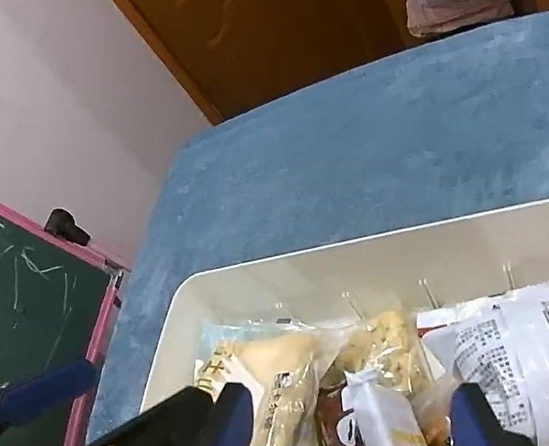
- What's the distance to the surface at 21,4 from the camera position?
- 1144 mm
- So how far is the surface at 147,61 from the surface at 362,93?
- 1297 mm
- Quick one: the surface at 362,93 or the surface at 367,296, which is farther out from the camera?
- The surface at 362,93
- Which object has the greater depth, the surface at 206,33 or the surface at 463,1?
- The surface at 206,33
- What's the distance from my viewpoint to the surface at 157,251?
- 594 mm
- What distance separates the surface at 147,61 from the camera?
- 1618 mm
